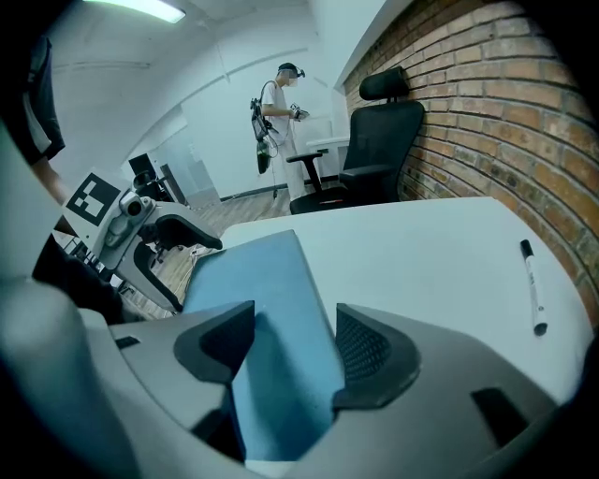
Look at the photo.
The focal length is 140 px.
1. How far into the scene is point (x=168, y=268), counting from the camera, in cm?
Roughly 147.5 centimeters from the viewpoint.
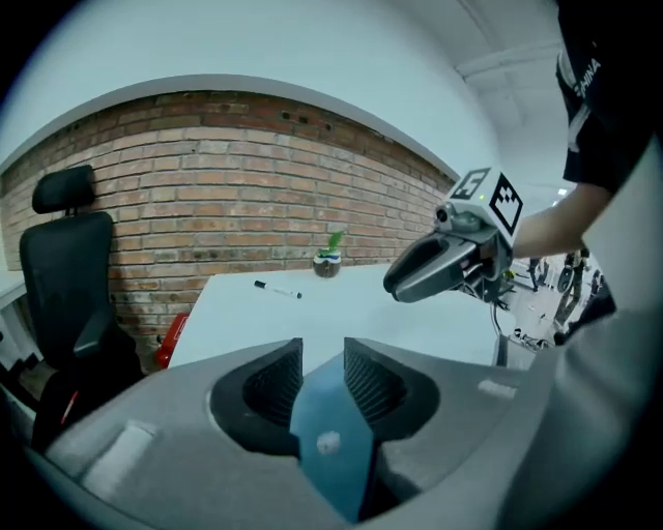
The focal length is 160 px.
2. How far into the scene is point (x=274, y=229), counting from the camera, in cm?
Roughly 61.5 centimeters from the viewpoint.
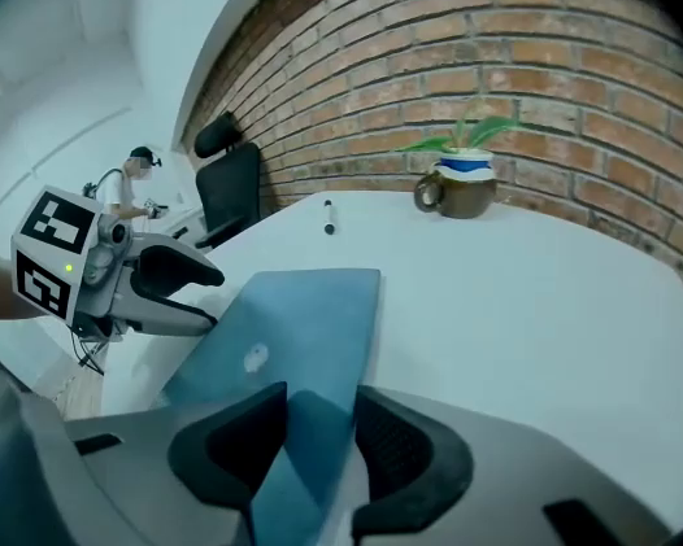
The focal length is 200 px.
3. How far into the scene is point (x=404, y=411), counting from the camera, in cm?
Roughly 6.5 centimeters from the viewpoint.
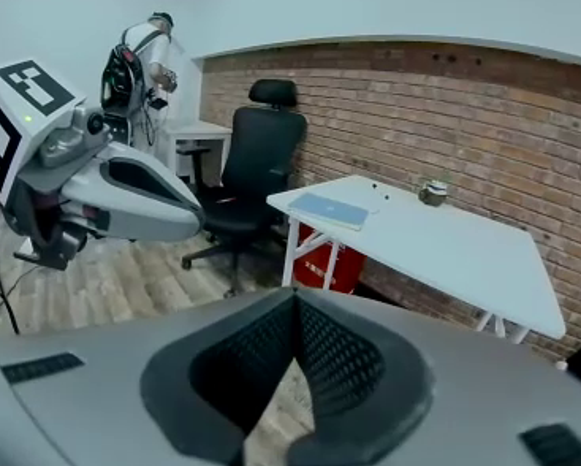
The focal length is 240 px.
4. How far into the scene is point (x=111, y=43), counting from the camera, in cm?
Roughly 147.6 centimeters from the viewpoint.
